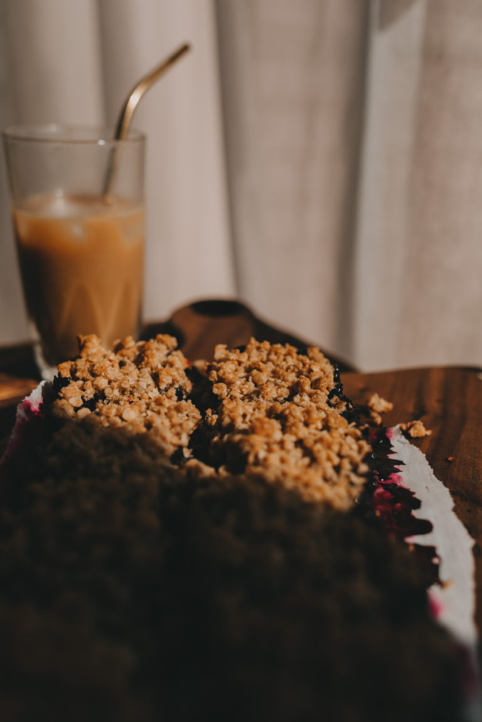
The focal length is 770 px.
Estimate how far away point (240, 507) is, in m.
0.27
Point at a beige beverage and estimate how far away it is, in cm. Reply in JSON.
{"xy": [80, 269], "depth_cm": 43.6}
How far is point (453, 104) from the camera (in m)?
0.56
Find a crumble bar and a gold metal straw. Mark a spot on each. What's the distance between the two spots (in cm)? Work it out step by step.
Crumble bar: pixel (129, 390), depth ≈ 31.8 cm
Gold metal straw: pixel (133, 104), depth ≈ 44.7 cm
Difference in the image plane ≈ 16.1 cm
Depth difference = 44.7 − 31.8 = 12.9 cm
Distance = √(difference in the image plane² + depth difference²) = √(16.1² + 12.9²) = 20.6 cm
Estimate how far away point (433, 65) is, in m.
0.56
